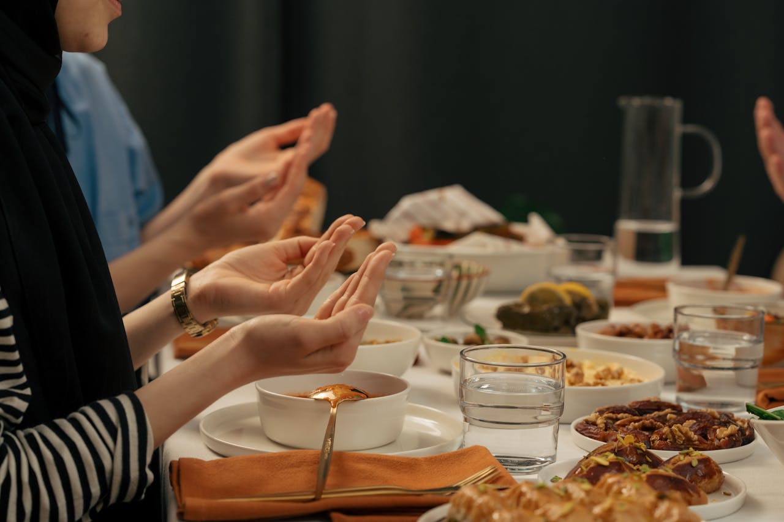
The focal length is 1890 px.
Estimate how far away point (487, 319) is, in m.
2.136
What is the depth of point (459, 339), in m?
1.948
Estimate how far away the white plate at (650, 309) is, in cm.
228.2
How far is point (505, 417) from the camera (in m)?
1.601
